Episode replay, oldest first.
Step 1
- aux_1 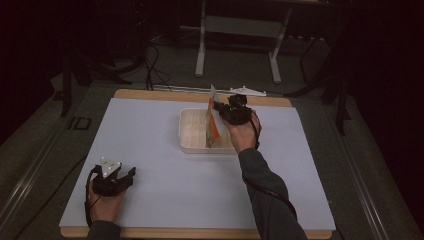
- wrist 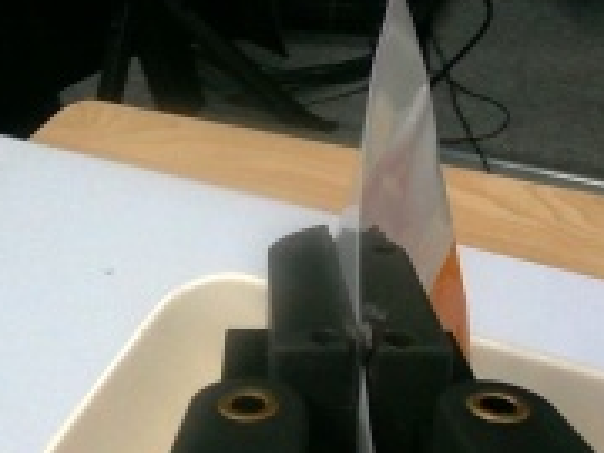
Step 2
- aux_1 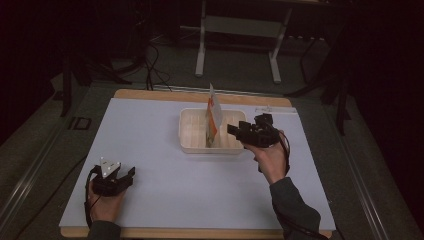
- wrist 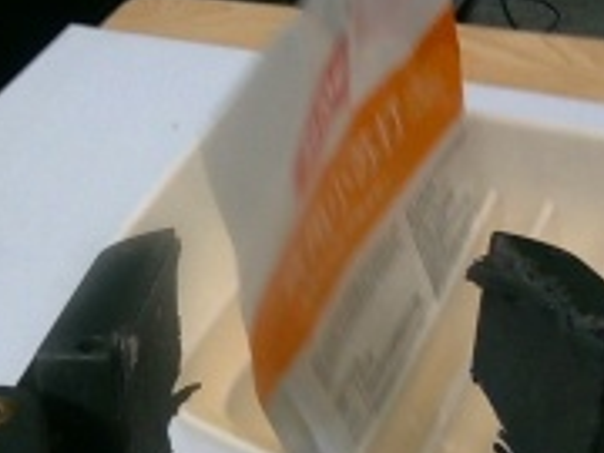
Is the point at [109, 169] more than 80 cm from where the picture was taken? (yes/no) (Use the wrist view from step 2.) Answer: no
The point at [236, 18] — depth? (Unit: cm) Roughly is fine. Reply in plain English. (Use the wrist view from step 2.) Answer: In camera coordinates, the point at [236, 18] has a depth of 59 cm.
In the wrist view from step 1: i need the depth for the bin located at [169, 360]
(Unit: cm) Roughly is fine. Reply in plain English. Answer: The distance from the camera to the bin located at [169, 360] is 26 cm.
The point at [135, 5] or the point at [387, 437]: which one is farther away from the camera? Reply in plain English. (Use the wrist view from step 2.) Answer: Of the point at [135, 5] and the point at [387, 437], the one sitting further away is the point at [135, 5].
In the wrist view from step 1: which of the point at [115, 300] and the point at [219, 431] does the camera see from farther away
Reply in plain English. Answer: For the point at [115, 300] versus the point at [219, 431], the deeper object is the point at [115, 300].
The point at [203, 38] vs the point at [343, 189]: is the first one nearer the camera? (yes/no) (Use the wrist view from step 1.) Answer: no
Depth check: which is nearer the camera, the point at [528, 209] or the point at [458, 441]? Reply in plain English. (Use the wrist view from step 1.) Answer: Measured from the camera, the closer of the point at [528, 209] and the point at [458, 441] is the point at [458, 441].
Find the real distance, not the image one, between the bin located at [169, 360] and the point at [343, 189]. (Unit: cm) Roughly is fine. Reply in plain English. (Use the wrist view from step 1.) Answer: The distance separating the bin located at [169, 360] and the point at [343, 189] is roughly 22 cm.
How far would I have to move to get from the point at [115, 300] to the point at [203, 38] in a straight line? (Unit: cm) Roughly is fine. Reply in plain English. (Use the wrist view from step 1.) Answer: The real-world distance between the point at [115, 300] and the point at [203, 38] is approximately 118 cm.
